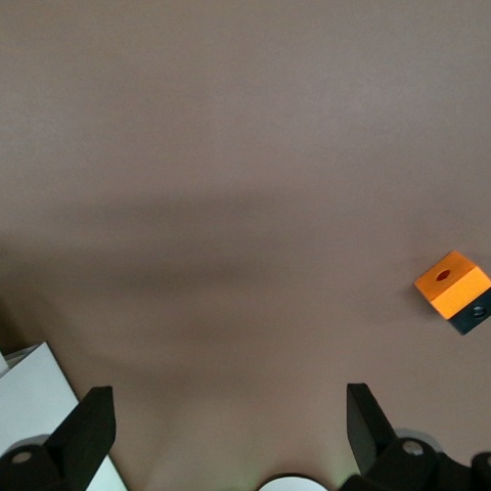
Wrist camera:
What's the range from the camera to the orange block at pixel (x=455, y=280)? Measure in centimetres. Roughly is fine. 49
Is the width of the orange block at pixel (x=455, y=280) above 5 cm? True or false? True
